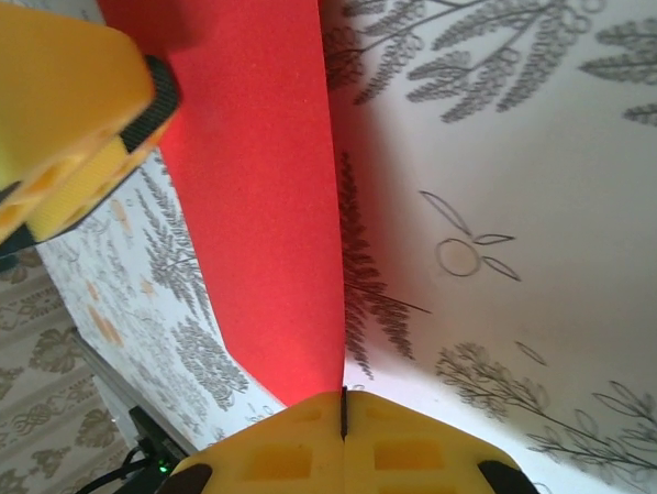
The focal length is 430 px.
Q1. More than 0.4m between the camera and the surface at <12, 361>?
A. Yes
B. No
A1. A

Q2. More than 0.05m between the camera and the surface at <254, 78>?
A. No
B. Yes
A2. B

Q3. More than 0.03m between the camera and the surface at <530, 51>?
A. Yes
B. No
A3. A

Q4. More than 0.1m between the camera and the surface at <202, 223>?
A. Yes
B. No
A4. A

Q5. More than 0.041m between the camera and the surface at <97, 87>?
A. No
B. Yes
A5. B

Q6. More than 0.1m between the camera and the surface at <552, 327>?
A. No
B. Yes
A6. A

